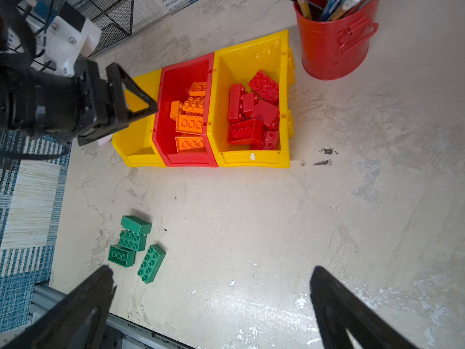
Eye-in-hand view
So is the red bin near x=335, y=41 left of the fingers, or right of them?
right

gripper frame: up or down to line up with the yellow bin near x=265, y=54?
up

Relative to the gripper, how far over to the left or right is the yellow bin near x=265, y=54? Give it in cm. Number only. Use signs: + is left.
-9

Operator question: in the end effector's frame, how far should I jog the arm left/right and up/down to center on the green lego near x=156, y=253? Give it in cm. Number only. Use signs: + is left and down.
(11, 24)

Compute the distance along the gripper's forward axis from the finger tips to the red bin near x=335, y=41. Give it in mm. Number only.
225

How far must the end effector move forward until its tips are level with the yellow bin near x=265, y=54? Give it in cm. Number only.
30

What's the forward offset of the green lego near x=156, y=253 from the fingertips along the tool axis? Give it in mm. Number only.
228

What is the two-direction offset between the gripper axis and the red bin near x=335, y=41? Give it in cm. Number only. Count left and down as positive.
(-16, -11)

